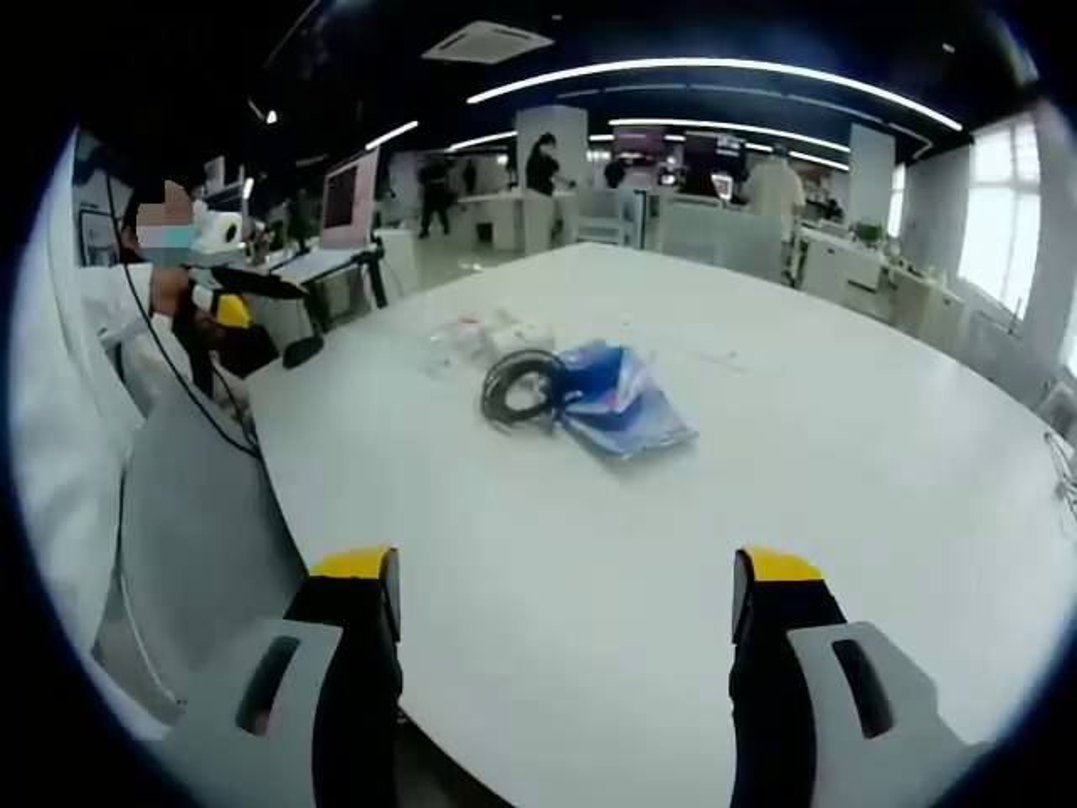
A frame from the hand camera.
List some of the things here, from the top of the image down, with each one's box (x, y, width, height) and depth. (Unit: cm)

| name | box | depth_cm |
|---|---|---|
| computer monitor | [320, 150, 59, 99] | 68.0 |
| gray chair | [574, 190, 59, 56] | 294.3 |
| gray chair | [660, 195, 123, 88] | 114.4 |
| clear plastic bag | [426, 310, 129, 62] | 52.3 |
| blue plastic bag | [560, 340, 137, 118] | 35.9 |
| coiled black cable | [481, 348, 84, 78] | 46.4 |

